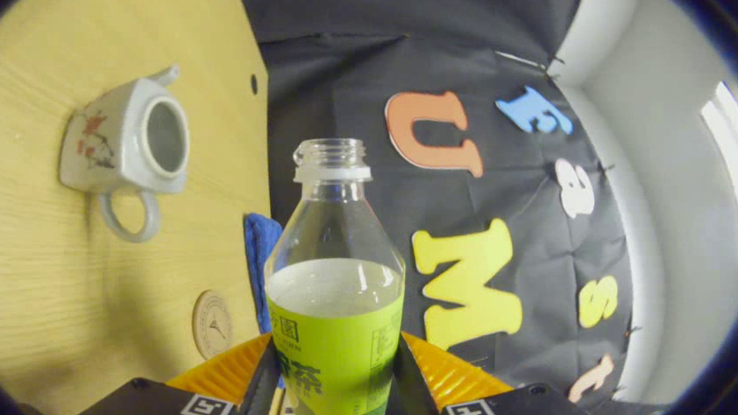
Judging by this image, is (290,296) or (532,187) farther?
(532,187)

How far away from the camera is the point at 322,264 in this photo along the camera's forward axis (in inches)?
4.08

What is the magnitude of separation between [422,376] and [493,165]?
0.894 m

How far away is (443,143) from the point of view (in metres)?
0.853

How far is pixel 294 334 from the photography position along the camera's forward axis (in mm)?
99

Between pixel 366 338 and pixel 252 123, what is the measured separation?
64.5cm

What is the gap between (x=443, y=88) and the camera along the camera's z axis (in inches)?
37.20

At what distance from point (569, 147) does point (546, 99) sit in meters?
0.317

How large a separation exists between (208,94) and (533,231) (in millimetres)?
944

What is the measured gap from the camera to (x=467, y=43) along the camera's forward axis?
1061mm

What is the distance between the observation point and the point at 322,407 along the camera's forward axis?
104mm

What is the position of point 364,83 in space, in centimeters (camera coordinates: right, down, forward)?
(-0.8, -47.8, 87.6)

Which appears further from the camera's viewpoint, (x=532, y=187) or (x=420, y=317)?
(x=532, y=187)

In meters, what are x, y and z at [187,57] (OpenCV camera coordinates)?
(-0.236, -0.233, 0.266)

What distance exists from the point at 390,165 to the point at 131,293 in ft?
2.330

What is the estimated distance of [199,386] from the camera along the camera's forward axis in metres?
0.069

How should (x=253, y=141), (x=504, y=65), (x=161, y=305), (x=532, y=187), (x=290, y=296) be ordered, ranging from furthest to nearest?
(x=504, y=65)
(x=532, y=187)
(x=253, y=141)
(x=161, y=305)
(x=290, y=296)

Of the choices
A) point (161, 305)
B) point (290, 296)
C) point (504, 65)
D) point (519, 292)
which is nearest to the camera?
point (290, 296)

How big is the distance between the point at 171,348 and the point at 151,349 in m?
0.030

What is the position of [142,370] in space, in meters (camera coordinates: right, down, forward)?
(-0.166, 0.140, 0.122)

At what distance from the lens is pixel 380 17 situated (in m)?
0.826

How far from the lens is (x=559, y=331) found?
0.696 meters

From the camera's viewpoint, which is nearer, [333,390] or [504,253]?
[333,390]
